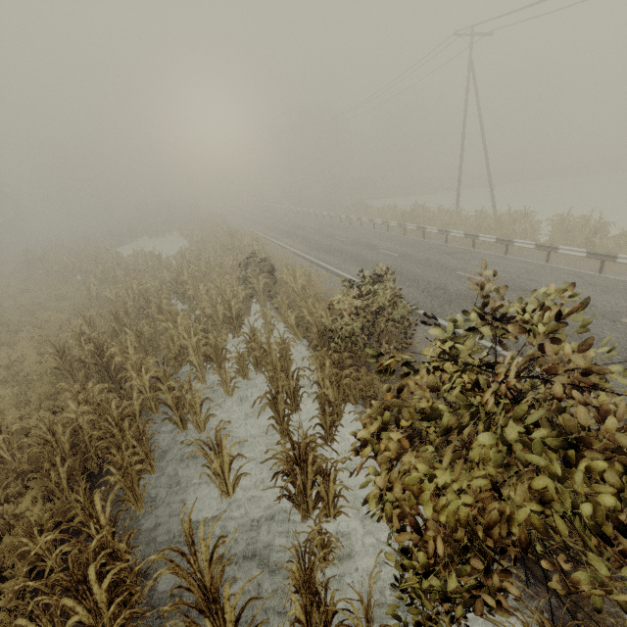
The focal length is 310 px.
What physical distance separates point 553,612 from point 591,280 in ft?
38.5

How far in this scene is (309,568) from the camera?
11.5 ft

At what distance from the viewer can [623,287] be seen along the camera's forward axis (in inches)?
418

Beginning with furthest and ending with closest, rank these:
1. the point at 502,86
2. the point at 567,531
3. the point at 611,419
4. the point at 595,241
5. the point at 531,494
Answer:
the point at 502,86 > the point at 595,241 > the point at 567,531 > the point at 531,494 > the point at 611,419

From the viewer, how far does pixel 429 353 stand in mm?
3605

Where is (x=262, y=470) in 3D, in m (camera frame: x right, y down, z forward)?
(-1.05, 3.20, 6.38)

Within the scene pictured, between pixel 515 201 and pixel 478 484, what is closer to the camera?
pixel 478 484

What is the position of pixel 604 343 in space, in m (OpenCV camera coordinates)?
(3.28, 0.34, 3.53)

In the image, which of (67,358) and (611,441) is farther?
(67,358)

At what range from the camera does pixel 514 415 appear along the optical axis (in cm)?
264

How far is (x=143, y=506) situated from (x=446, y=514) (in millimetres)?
5490

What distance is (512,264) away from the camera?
14.0 m

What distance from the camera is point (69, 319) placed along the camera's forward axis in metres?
14.7

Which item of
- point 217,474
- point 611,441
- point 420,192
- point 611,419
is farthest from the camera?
point 420,192

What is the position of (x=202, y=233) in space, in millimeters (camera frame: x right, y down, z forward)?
(-11078, -7955, 31234)

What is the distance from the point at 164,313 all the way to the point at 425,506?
11.4 metres

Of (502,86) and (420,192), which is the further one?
(502,86)

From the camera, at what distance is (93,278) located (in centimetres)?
1742

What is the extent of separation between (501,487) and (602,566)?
871mm

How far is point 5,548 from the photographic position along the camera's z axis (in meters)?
5.12

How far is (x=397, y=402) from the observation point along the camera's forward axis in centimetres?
381
